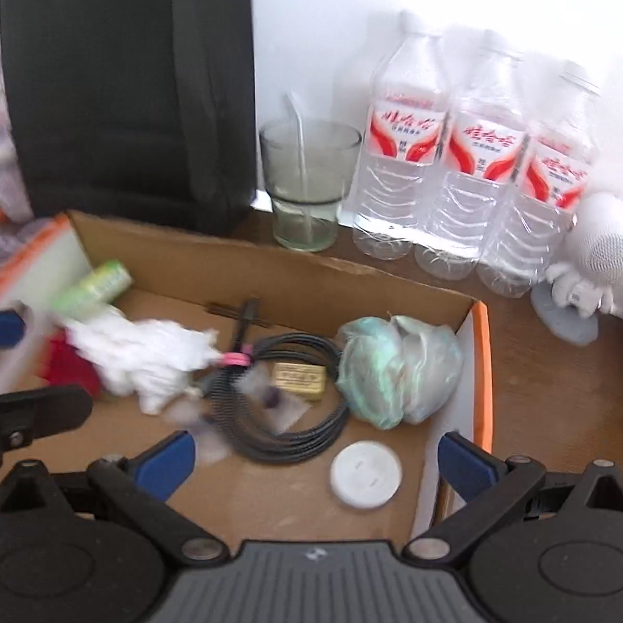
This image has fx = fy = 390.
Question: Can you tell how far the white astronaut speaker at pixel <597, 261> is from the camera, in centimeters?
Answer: 25.0 centimeters

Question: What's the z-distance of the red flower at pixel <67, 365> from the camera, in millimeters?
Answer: 218 millimeters

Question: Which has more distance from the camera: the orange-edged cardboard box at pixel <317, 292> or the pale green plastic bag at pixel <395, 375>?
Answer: the orange-edged cardboard box

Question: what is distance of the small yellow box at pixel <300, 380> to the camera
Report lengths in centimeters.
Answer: 24.6 centimeters

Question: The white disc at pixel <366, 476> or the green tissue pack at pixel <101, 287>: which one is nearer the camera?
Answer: the white disc

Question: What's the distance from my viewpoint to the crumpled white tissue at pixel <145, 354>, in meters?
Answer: 0.232 meters

